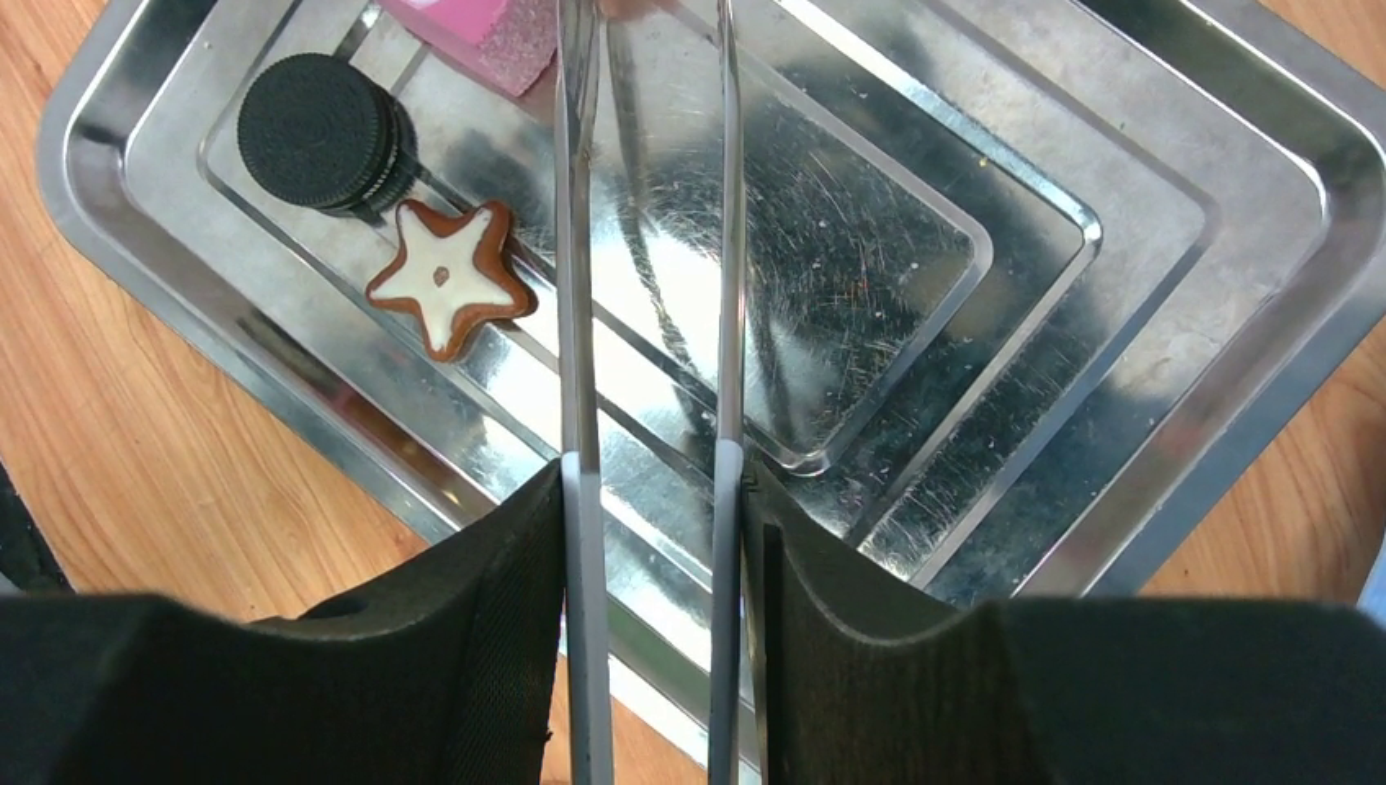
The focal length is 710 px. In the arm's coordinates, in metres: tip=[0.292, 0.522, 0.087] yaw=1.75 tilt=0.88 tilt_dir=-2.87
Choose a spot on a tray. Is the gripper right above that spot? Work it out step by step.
Tray: at (1066, 180)
Where the gripper would land: (689, 454)
Error right in the image ≈ 0.108 m
Error up in the image ≈ 0.079 m
Image right, in the arm's axes = (cos(yaw), sin(yaw)) = (cos(1.75), sin(1.75)) = (-0.178, 0.984)
Image up, in the arm's axes = (-sin(yaw), cos(yaw)) = (-0.984, -0.178)
Move = error right × image right + error up × image up = 0.108 × (-0.178, 0.984) + 0.079 × (-0.984, -0.178) = (-0.097, 0.092) m
Target = tip + move = (0.292, 0.522) + (-0.097, 0.092) = (0.195, 0.614) m
Length of the move = √((-0.097)² + 0.092²) = 0.134 m
Lined up (within 0.02 m)? 0.134 ≥ 0.02, so no
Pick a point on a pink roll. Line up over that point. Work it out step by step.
Pink roll: at (492, 33)
Where the gripper would land: (689, 454)
Error right in the image ≈ -0.046 m
Error up in the image ≈ 0.109 m
Image right, in the arm's axes = (cos(yaw), sin(yaw)) = (cos(1.75), sin(1.75)) = (-0.178, 0.984)
Image up, in the arm's axes = (-sin(yaw), cos(yaw)) = (-0.984, -0.178)
Move = error right × image right + error up × image up = -0.046 × (-0.178, 0.984) + 0.109 × (-0.984, -0.178) = (-0.099, -0.065) m
Target = tip + move = (0.292, 0.522) + (-0.099, -0.065) = (0.193, 0.457) m
Length of the move = √((-0.099)² + (-0.065)²) = 0.118 m
Lined up before the move (within 0.02 m)? 0.118 ≥ 0.02, so no
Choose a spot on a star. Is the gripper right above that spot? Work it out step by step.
Star: at (450, 282)
Where the gripper would land: (689, 454)
Error right in the image ≈ -0.069 m
Error up in the image ≈ 0.050 m
Image right, in the arm's axes = (cos(yaw), sin(yaw)) = (cos(1.75), sin(1.75)) = (-0.178, 0.984)
Image up, in the arm's axes = (-sin(yaw), cos(yaw)) = (-0.984, -0.178)
Move = error right × image right + error up × image up = -0.069 × (-0.178, 0.984) + 0.050 × (-0.984, -0.178) = (-0.037, -0.077) m
Target = tip + move = (0.292, 0.522) + (-0.037, -0.077) = (0.255, 0.445) m
Length of the move = √((-0.037)² + (-0.077)²) = 0.085 m
Lined up (within 0.02 m)? 0.085 ≥ 0.02, so no
